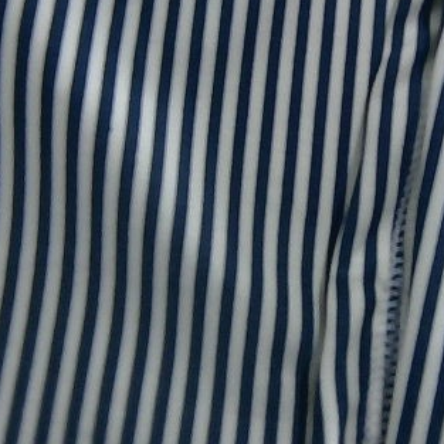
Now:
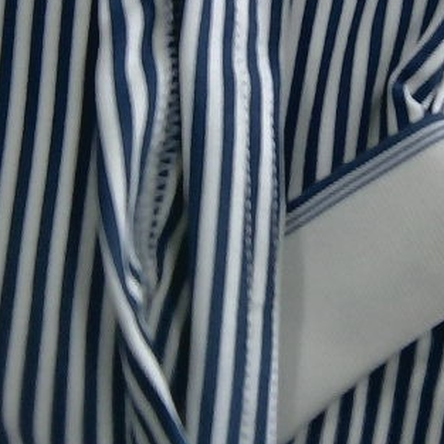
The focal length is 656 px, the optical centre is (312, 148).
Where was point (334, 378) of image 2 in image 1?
out of view
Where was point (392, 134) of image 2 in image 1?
out of view
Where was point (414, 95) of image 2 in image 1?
out of view
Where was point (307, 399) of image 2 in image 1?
out of view
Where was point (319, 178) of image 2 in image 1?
out of view
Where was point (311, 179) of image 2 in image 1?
out of view
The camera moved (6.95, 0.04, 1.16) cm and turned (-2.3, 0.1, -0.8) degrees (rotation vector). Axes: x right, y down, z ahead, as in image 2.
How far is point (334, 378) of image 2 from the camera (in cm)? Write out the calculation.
Same point in image 1: out of view, so can't triangulate
Depth ≈ 14.2 cm
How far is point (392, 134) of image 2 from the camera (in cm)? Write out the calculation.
Same point in image 1: out of view, so can't triangulate
Depth ≈ 14.4 cm
